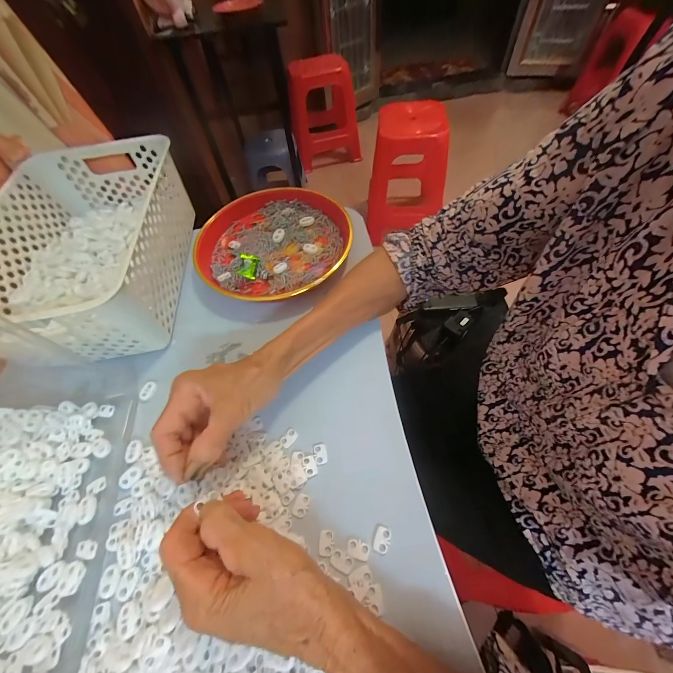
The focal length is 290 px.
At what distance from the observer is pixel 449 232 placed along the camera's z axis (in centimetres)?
30.0

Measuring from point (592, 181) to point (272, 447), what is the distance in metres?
0.333

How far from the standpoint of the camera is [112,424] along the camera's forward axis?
314 mm

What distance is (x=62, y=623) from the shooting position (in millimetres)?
224

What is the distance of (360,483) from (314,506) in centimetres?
4.5

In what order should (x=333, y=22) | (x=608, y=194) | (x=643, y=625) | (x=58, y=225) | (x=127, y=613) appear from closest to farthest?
(x=608, y=194), (x=127, y=613), (x=643, y=625), (x=58, y=225), (x=333, y=22)

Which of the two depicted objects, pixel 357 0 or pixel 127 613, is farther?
pixel 357 0

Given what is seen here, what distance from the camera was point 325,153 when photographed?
2030mm

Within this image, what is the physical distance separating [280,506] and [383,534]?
0.299ft

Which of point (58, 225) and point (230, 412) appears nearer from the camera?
point (230, 412)

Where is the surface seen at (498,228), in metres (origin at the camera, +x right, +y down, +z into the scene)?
(0.146, -0.097, 0.267)

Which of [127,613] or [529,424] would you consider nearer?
[127,613]

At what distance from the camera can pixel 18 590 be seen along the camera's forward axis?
0.233 m

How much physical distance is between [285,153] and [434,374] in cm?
164.1

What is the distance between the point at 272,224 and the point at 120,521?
0.405m

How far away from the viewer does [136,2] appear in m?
1.244

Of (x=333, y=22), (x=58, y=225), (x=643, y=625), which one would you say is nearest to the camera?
(x=643, y=625)

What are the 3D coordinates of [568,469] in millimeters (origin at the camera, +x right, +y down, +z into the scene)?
(214, 122, 272)

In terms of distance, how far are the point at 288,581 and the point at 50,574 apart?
222 mm

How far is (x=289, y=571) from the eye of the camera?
0.562ft

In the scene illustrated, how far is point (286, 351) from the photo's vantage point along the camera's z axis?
275 mm

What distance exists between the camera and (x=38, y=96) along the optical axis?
375mm

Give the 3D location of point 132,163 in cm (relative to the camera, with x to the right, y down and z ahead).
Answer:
(-30.9, -26.2, 44.8)
